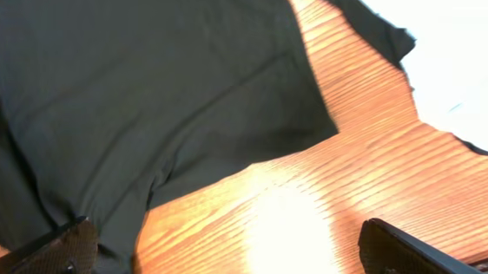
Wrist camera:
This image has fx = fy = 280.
Should the gripper move to the right or to the left in order to line up with the fabric located at (451, 9)? Answer in JSON. -> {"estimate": "right"}
Is it at most 19 centimetres in a straight line from the gripper's fingertips to the black cloth located at (135, 84)? Answer in JSON. -> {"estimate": false}
Judging by the image, which way, down or up, should the fabric located at (451, 9) go to reach the black cloth located at (135, 84)? Answer in JSON. -> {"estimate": "down"}
